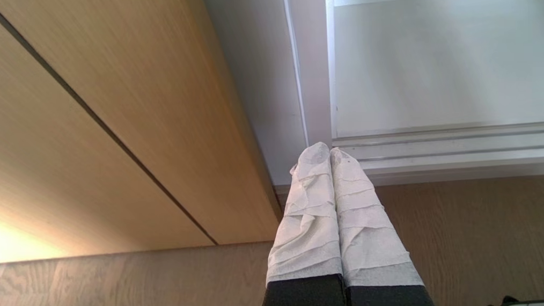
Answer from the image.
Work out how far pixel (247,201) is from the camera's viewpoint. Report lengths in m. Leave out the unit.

0.589

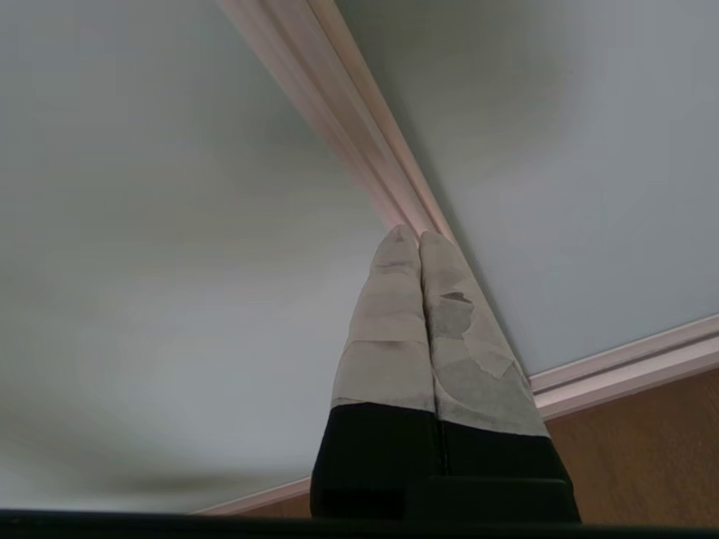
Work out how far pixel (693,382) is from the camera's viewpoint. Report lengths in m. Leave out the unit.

0.711

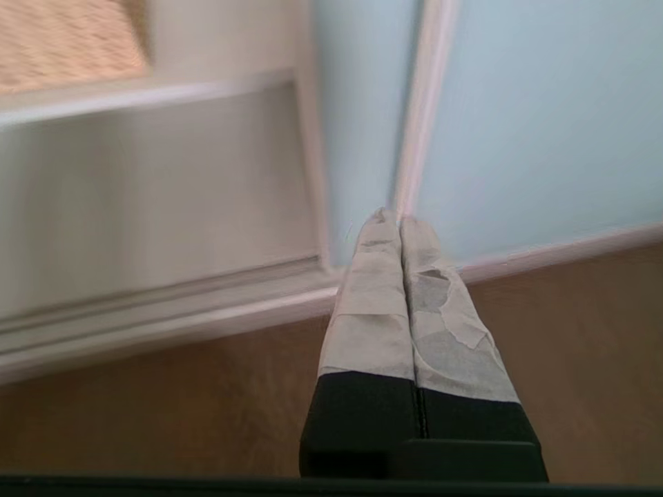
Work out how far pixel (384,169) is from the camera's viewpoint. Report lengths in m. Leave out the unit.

0.618

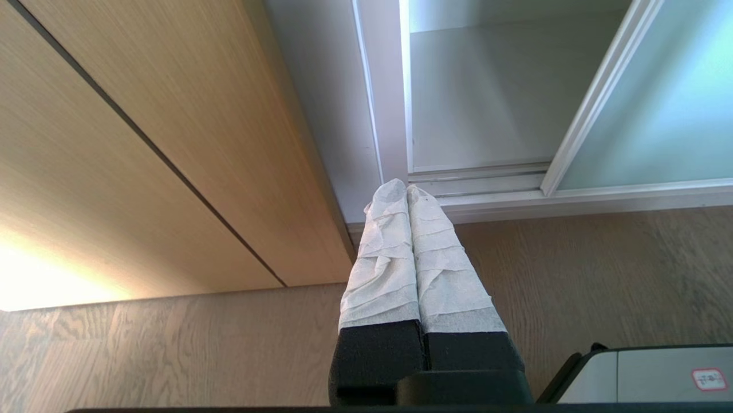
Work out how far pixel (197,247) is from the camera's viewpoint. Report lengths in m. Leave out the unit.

0.584

